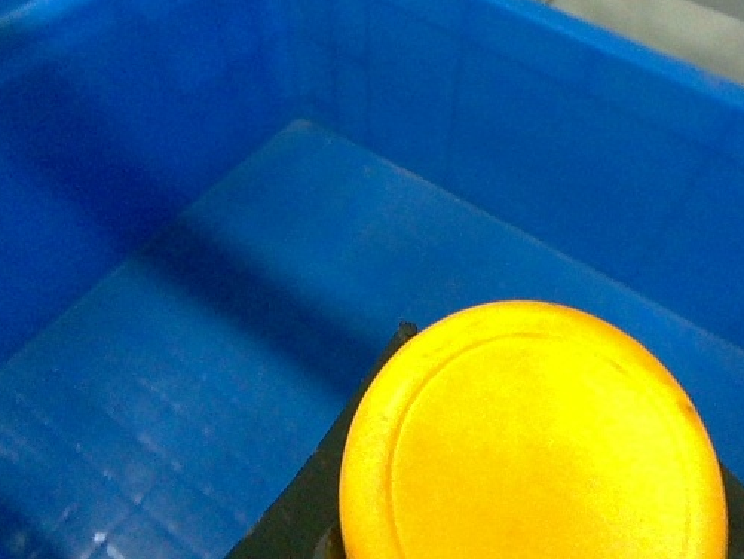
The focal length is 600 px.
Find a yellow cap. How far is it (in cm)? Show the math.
Pixel: (532, 442)
Opposite edges: (351, 430), (706, 430)
Apparent size = 706 − 351 = 355 px
True size ≈ 3.8 cm
Depth = focal length × true size / apparent size = 600 × 3.8 / 355 = 6.4 cm
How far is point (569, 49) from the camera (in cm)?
29.0
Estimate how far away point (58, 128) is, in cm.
28.5
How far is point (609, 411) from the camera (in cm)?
6.2
